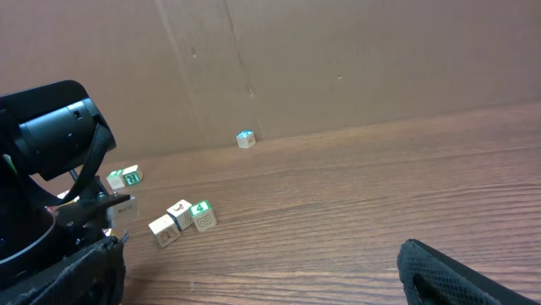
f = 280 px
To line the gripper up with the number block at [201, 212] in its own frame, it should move 98 millimetres left and 173 millimetres down.
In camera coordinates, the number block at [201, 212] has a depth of 395 millimetres.
